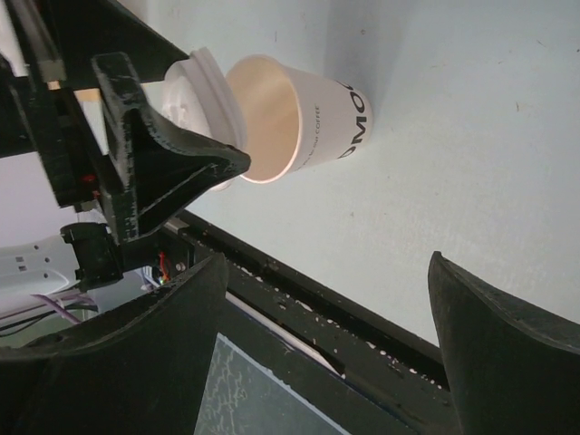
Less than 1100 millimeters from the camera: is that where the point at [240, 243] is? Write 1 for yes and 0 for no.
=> 1
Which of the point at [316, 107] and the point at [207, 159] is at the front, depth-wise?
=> the point at [207, 159]
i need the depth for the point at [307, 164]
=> around 279 millimeters
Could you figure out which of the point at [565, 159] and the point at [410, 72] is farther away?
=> the point at [410, 72]
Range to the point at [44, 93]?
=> around 145 millimeters
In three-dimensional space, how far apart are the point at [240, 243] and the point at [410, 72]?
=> around 299 millimeters
